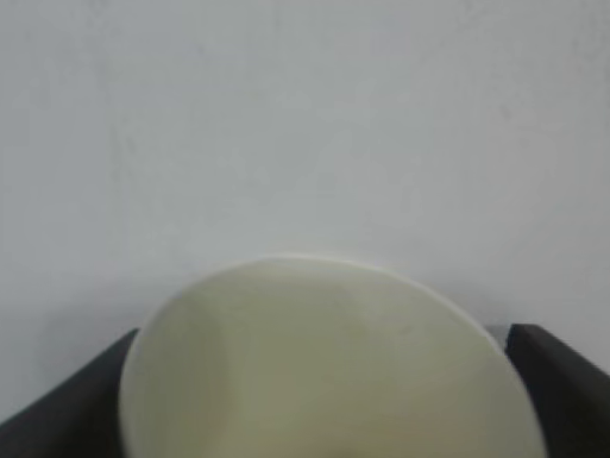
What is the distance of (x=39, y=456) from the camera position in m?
0.078

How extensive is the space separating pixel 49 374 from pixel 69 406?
8.2 cm

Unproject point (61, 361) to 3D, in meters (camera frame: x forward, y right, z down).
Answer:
(0.164, -0.063, 0.034)

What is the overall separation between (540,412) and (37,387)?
12.5 cm

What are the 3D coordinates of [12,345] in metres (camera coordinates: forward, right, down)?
(0.163, -0.075, 0.030)

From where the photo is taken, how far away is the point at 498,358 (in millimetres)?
122

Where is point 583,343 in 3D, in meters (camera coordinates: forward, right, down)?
(0.146, 0.067, 0.028)

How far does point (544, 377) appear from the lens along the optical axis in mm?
101

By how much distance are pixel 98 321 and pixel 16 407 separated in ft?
0.099

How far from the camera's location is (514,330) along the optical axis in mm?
116

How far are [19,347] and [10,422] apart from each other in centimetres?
8.3

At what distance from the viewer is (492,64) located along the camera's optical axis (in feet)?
0.434

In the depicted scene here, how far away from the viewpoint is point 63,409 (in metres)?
0.089

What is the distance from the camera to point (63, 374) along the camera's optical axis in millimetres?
165

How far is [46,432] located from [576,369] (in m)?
0.079

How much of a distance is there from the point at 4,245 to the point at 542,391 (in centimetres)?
12.8

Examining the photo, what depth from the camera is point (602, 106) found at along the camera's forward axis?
0.132 meters

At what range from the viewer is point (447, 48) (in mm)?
132
